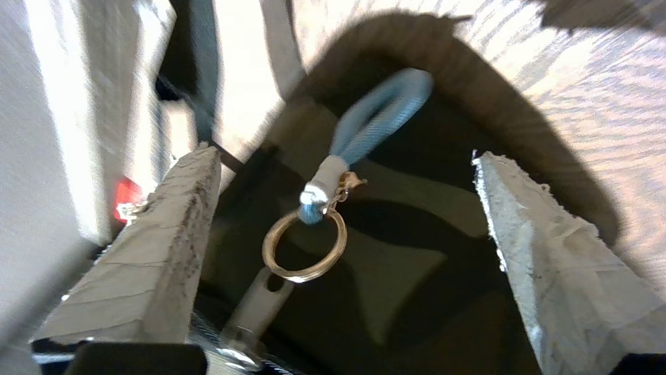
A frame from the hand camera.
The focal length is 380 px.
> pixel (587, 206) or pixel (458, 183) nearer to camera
Pixel (458, 183)
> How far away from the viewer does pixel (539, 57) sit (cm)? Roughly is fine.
~18 centimeters
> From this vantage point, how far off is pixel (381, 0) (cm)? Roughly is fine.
~20 centimeters
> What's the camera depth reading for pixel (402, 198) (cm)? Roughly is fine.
~17 centimeters
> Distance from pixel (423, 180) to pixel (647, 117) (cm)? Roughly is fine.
~11 centimeters
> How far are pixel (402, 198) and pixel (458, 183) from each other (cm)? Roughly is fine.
~3 centimeters
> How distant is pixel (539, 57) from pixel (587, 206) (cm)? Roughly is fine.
~10 centimeters
